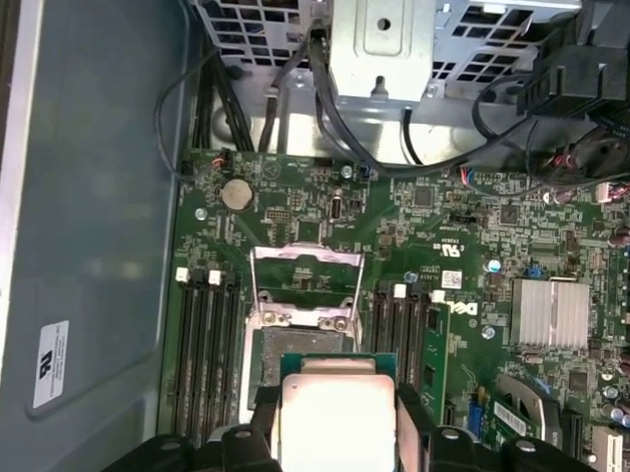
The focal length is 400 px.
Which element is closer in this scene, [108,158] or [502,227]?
[108,158]

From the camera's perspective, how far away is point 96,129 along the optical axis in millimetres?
167

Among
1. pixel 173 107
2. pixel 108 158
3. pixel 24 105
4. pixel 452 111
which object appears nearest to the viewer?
pixel 24 105

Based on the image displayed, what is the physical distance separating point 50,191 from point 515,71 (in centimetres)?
26.6

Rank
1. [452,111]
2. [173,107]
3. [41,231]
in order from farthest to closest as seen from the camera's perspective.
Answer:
[452,111], [173,107], [41,231]

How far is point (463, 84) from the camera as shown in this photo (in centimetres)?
27.9

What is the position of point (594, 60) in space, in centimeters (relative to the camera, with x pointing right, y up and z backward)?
(13.6, 8.5, -19.2)

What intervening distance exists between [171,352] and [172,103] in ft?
0.52

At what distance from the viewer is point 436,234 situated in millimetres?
263

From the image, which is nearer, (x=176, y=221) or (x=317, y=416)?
(x=317, y=416)

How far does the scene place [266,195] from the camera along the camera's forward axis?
0.27 m

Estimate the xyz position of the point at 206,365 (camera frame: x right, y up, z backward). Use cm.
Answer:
(-7.0, -8.4, -25.5)

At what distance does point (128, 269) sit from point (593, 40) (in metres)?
0.26

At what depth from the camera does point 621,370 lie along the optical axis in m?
0.26

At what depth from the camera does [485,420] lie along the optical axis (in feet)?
0.79

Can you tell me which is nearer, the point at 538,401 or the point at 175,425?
the point at 538,401

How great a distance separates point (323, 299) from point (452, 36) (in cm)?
17.4

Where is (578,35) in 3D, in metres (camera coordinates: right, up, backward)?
(0.128, 0.098, -0.192)

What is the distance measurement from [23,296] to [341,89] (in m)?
0.15

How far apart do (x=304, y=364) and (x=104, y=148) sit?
0.419 ft

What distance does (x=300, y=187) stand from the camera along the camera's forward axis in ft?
0.87

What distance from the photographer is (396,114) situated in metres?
0.28

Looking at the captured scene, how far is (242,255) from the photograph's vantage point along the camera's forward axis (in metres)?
0.26
